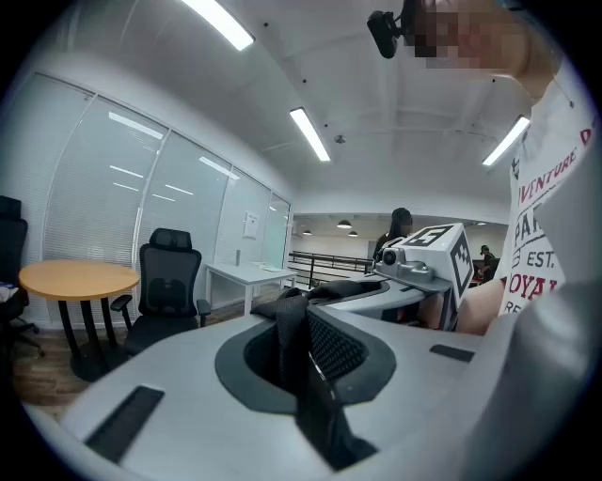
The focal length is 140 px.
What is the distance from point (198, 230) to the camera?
5.519 ft

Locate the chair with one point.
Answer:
(167, 287)

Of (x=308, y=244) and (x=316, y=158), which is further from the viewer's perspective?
(x=308, y=244)

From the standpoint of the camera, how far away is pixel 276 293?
3097 mm

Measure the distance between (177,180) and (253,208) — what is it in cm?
140.7

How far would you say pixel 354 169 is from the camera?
3100mm

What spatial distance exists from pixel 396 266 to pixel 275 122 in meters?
3.060

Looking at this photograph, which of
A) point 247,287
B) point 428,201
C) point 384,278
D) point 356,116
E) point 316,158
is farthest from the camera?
point 316,158

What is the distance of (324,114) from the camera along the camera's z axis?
210.9 centimetres

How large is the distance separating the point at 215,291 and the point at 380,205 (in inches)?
140.35

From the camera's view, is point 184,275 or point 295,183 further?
point 295,183

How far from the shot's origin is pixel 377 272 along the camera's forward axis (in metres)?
0.171

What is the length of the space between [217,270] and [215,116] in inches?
91.65

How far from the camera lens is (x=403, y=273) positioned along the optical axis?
133 millimetres

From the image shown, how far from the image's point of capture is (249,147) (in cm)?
233.7

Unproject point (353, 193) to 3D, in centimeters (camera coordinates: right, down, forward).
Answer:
(121.0, -104.8, 315.3)

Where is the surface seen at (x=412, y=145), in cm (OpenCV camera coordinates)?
(250.9, -212.1, 238.4)

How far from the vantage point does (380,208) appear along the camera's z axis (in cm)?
287.2
